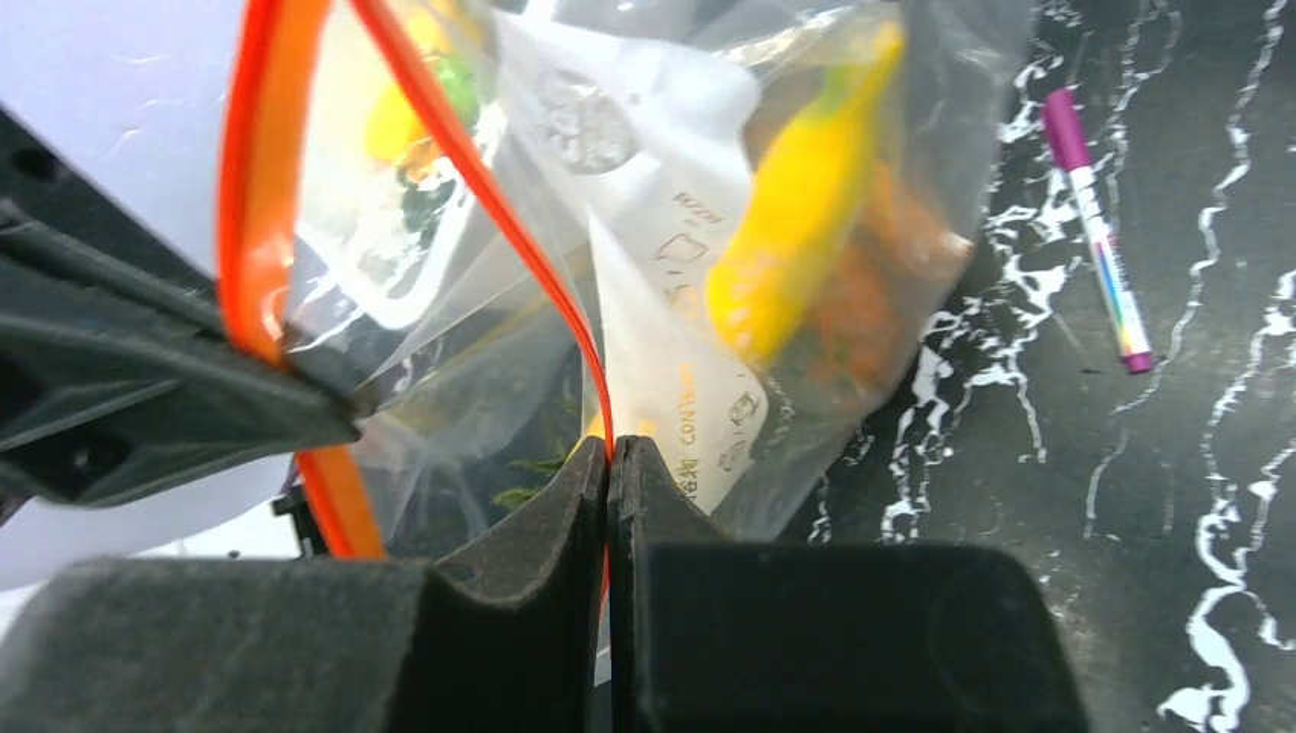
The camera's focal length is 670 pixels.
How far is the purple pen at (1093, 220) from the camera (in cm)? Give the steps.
Actual span ≈ 14.1 cm
Edges: (1051, 93), (1144, 371)
Span in pixels = √((1144 - 1051)² + (371 - 93)²) = 293 px
Depth = focal length · actual span / span in pixels = 670 · 14.1 / 293 = 32.2 cm
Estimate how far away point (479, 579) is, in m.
0.073
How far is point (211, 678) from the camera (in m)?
0.030
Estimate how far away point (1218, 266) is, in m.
0.287
